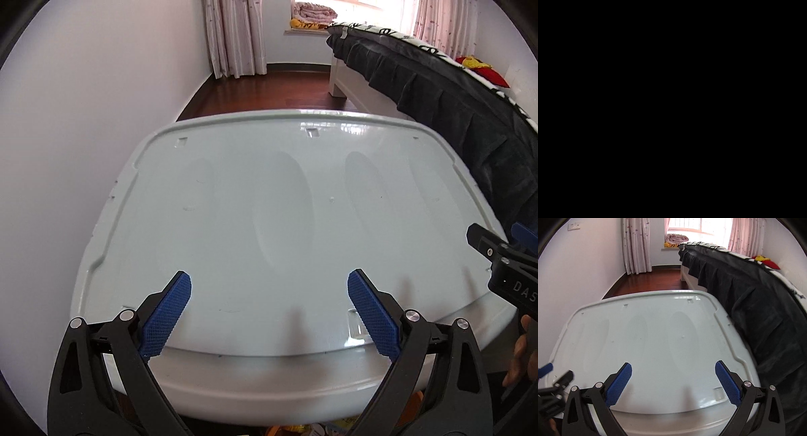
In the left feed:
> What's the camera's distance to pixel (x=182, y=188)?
~25.7 cm.
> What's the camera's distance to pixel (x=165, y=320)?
~7.5 cm.
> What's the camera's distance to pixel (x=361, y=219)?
~21.9 cm.
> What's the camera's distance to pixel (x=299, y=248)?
~20.3 cm.
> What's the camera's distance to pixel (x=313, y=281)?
~18.2 cm.
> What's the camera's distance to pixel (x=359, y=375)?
~12.6 cm.
